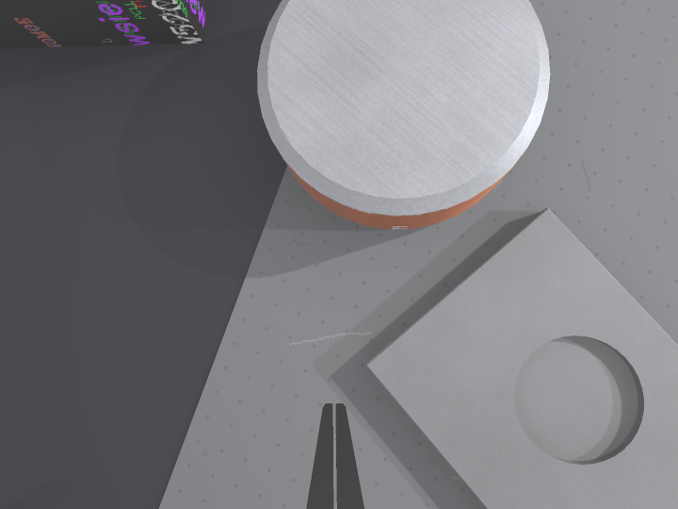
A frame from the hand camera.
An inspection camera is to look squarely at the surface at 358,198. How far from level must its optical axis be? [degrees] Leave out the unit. 45
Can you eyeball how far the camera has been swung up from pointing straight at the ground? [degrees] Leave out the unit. 8
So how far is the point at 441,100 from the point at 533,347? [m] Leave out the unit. 0.08
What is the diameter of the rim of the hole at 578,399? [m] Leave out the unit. 0.04
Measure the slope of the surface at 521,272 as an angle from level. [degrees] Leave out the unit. 0
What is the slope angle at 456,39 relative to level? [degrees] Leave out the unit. 0
